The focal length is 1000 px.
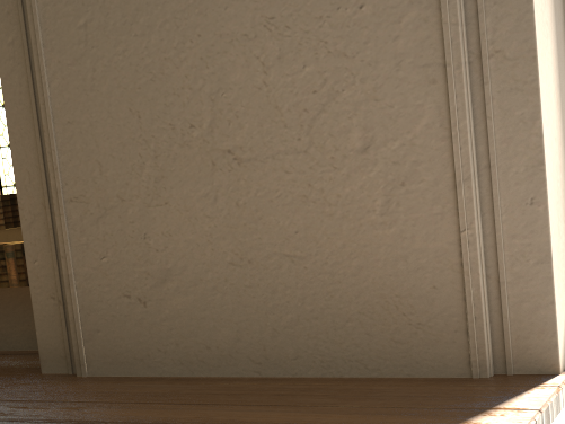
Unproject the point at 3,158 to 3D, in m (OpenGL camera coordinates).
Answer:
(-2.49, 0.48, -8.93)

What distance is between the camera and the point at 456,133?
6067 millimetres

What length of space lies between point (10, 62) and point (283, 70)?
2356 mm

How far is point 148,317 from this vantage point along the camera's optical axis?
7.21 metres

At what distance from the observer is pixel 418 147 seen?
6.19m

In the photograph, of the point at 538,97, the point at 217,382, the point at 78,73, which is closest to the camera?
the point at 538,97

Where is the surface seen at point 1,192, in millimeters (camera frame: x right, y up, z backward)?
(-2529, 177, -8985)

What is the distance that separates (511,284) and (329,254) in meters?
1.17

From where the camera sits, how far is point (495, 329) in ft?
20.2

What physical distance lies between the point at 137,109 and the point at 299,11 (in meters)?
1.40

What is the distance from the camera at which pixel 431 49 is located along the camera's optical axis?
6106 mm

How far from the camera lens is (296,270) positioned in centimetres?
664

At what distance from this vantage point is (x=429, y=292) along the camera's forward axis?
6241 mm

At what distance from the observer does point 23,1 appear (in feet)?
24.8

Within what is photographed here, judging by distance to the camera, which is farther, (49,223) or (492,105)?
(49,223)

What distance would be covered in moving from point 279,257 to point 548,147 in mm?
1859

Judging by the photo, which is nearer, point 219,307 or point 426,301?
point 426,301

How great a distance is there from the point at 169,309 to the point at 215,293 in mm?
412

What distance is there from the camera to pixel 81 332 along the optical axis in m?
7.49

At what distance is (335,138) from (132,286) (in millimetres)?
1931

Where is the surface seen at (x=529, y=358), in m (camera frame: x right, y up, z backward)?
(1.51, -0.89, -6.09)

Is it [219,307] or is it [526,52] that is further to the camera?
[219,307]

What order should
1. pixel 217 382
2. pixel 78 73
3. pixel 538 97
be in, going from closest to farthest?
1. pixel 538 97
2. pixel 217 382
3. pixel 78 73
